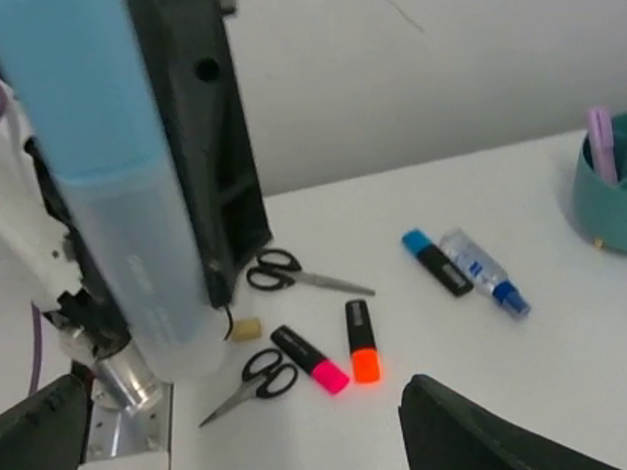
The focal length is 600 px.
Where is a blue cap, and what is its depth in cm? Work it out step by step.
Position in the image: (508, 296)
Endpoints: (497, 285), (526, 314)
Span in the image = sqrt((526 - 497)^2 + (314 - 285)^2) = 41 px
Real span: about 4.0 cm
Depth = focal length * real span / span in the image = 600 * 4.0 / 41 = 58.5 cm
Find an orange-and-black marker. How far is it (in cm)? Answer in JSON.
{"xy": [367, 367], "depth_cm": 59.8}
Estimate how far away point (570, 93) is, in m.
0.83
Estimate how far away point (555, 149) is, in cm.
75.7
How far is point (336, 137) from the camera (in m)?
0.87
